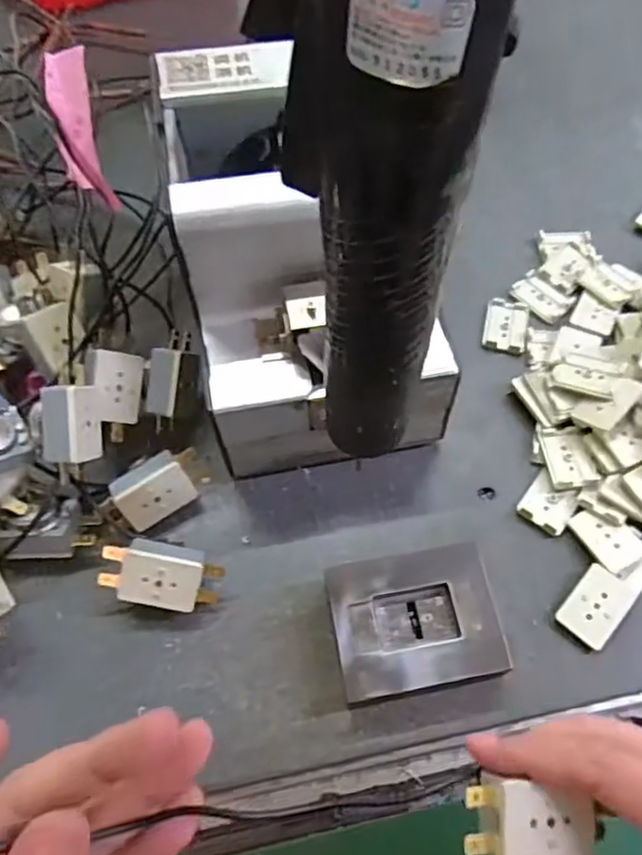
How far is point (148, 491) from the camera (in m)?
0.350
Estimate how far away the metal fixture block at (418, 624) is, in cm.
33.0
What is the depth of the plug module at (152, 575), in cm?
33.7
